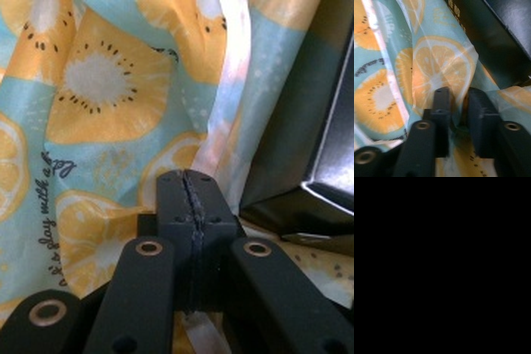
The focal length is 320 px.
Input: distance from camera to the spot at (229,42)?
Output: 12.0 cm
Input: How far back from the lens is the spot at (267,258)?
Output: 6.8 cm
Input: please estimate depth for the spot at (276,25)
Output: 11.6 cm
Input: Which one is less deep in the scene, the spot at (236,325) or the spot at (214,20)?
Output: The spot at (236,325)
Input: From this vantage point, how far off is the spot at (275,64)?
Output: 11.7 cm
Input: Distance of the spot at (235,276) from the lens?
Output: 6.9 cm
